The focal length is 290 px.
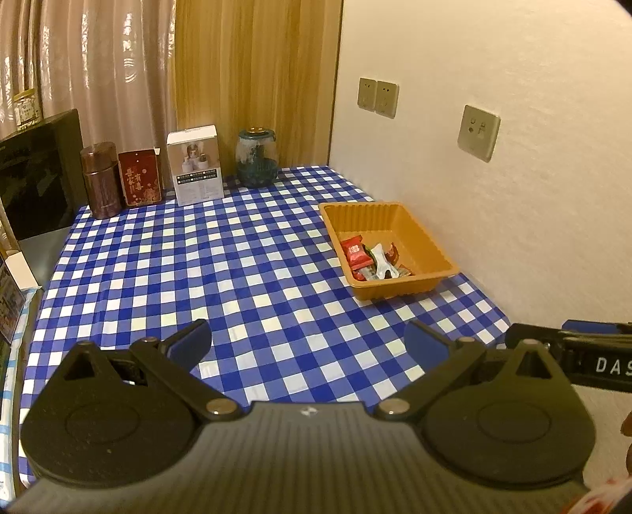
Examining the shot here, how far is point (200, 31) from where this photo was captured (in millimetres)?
609

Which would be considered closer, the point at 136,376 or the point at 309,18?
the point at 136,376

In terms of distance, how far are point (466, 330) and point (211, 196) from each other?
2.286ft

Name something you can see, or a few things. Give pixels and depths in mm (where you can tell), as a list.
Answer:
- red tin [140,183]: 699 mm
- black appliance [35,182]
- glass jar [257,157]
- white box [196,166]: 712 mm
- orange tray [434,245]: 547 mm
- brown canister [100,180]: 625 mm

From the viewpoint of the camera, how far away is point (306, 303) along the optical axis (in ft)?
1.64

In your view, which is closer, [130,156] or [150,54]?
[130,156]

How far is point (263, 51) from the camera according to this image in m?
0.72

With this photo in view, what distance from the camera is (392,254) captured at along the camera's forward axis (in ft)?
1.92

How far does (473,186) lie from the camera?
509 millimetres

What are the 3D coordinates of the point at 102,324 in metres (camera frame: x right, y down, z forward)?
(-0.354, 0.130, 0.408)

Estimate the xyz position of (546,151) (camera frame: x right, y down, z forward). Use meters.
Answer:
(0.389, -0.159, 0.342)

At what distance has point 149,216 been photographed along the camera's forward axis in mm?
702

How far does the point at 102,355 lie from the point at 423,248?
23.43 inches

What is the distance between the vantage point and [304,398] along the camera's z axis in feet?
1.16

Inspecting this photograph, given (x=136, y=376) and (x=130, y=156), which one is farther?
(x=130, y=156)

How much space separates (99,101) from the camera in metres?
1.16

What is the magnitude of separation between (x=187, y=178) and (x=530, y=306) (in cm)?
83.9

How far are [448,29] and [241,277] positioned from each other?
0.67 meters
